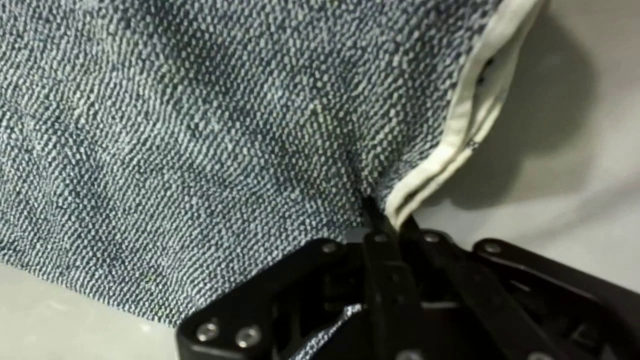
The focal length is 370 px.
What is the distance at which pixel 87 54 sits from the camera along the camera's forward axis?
16.6 centimetres

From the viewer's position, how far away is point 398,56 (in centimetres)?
13.5

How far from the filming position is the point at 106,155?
0.184 meters

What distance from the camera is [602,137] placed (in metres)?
0.154

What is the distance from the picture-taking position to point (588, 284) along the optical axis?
0.334ft

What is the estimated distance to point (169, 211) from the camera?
0.188 metres

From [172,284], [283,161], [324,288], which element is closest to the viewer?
[324,288]

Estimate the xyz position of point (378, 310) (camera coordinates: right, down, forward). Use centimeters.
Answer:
(1.4, 3.0, 8.5)

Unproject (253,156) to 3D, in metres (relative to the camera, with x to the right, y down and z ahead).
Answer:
(-0.030, -0.012, 0.167)

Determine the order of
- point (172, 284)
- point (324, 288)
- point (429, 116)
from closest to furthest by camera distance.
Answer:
point (324, 288)
point (429, 116)
point (172, 284)

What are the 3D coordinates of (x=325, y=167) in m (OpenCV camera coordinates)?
(0.002, -0.006, 0.162)

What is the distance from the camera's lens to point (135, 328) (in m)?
0.245

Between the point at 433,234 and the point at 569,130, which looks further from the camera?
the point at 569,130

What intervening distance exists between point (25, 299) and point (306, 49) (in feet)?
0.864

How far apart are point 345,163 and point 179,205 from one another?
0.289ft

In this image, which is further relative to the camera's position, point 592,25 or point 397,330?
point 592,25

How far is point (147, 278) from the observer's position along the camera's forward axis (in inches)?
8.16

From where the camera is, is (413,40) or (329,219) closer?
(413,40)

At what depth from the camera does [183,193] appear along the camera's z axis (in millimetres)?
182

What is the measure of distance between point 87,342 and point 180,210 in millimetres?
155

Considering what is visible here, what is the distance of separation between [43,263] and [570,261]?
28.4cm

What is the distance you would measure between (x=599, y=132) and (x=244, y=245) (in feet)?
0.544

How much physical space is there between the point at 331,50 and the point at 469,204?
0.096 metres
